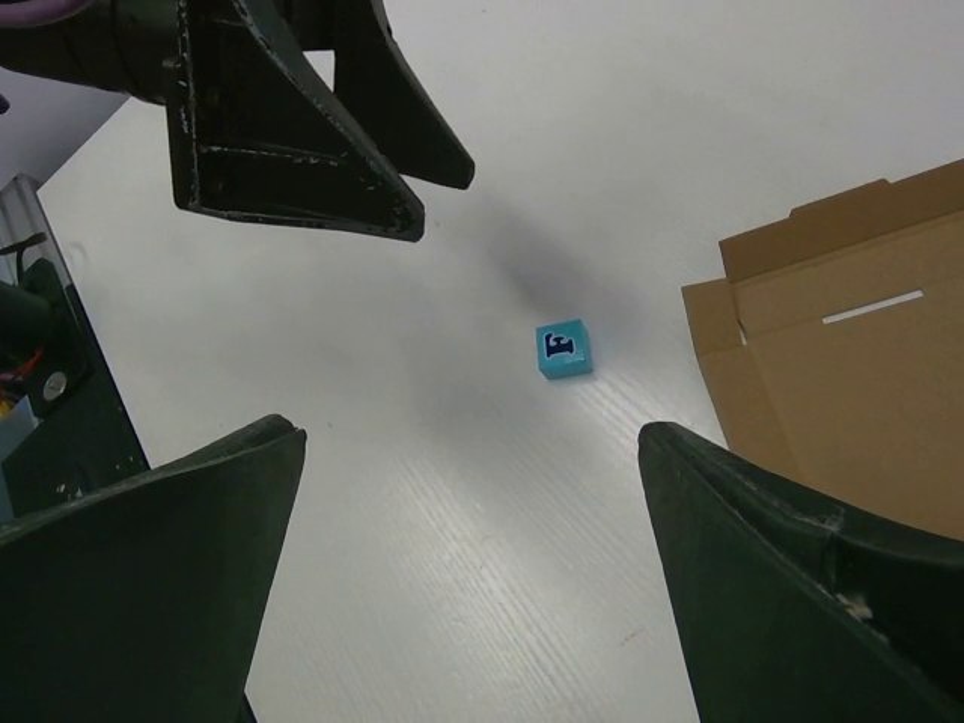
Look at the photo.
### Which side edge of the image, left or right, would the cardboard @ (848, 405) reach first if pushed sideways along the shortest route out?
right

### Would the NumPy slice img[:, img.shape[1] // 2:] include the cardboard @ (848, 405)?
yes

